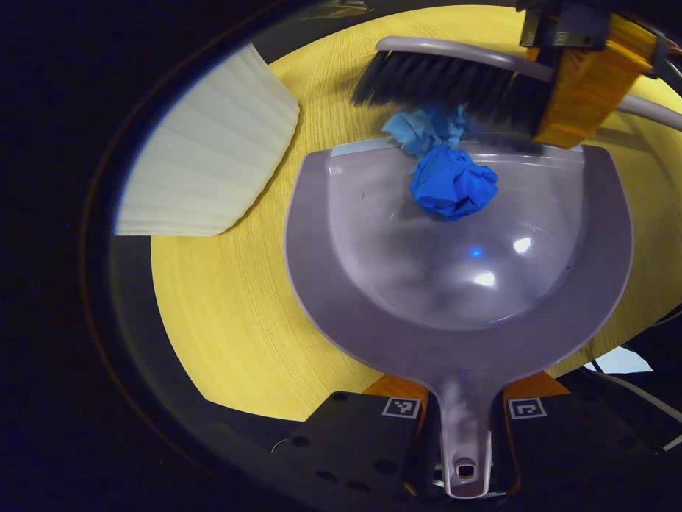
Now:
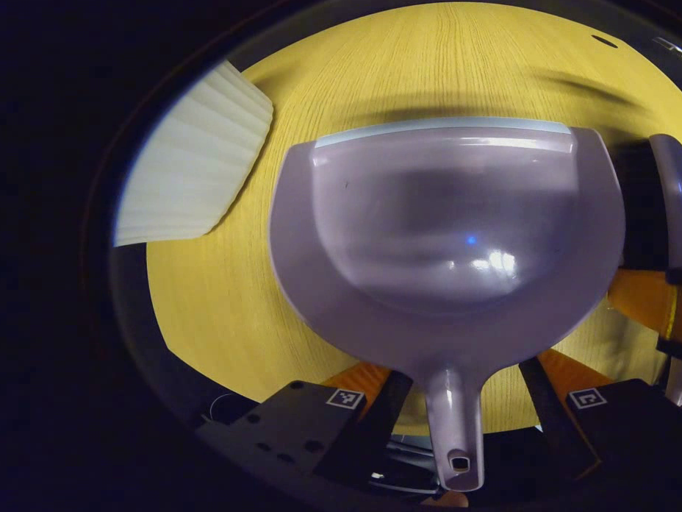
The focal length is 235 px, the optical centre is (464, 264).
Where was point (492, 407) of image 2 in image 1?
hidden
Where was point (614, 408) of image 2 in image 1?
on the gripper
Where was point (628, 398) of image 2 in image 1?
on the gripper
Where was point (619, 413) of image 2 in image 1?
on the gripper
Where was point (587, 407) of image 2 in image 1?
on the gripper
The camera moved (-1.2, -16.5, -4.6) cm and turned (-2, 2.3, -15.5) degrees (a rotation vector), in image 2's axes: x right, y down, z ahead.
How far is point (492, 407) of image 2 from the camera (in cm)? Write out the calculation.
Same point in image 1: hidden, so can't triangulate
Depth ≈ 15.7 cm
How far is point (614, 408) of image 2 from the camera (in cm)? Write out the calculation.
Same point in image 1: it moves with the camera, so can't triangulate
Depth ≈ 5.5 cm
